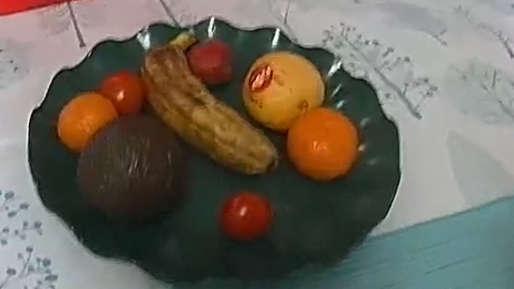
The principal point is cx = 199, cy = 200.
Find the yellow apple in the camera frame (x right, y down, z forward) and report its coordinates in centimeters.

(5.3, -7.6, 36.0)

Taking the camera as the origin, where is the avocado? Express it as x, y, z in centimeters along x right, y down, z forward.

(-3.6, -2.3, 30.6)

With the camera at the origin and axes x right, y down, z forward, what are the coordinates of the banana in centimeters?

(0.3, -5.3, 35.4)

